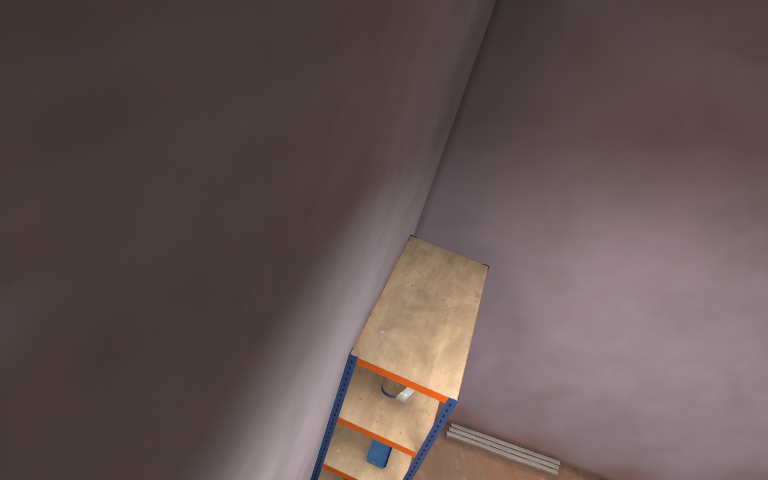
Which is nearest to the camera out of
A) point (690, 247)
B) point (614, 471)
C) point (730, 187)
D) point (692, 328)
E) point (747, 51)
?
point (747, 51)

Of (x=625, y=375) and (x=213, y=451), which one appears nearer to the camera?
(x=213, y=451)

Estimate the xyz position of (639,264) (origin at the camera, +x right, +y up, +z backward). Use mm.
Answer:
(1413, -136, -2572)

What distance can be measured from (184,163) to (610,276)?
2.765 metres

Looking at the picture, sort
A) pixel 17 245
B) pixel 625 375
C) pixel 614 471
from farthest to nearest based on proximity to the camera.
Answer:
pixel 614 471, pixel 625 375, pixel 17 245

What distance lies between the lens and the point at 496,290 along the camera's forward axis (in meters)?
2.896

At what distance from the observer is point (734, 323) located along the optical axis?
8.668 feet

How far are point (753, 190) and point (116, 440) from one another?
8.980 feet

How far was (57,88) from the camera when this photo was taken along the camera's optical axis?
0.635 feet

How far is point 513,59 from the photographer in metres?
2.138

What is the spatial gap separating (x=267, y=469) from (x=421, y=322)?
1075 mm

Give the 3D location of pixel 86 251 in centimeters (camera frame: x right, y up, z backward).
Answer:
(-15.7, -0.6, -24.6)

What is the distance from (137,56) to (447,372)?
1770 millimetres

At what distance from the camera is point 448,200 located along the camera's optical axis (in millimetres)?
2622

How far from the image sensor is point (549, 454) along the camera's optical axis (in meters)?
3.675

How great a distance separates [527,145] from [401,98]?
163.1 centimetres

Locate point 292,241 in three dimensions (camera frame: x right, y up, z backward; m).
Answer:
(-0.114, -0.002, -0.579)

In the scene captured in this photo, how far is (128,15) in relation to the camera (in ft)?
0.701

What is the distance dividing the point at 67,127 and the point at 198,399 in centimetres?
35.3

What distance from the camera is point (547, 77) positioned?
2.148 metres

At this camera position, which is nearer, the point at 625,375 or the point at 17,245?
the point at 17,245

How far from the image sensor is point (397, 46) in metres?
0.703
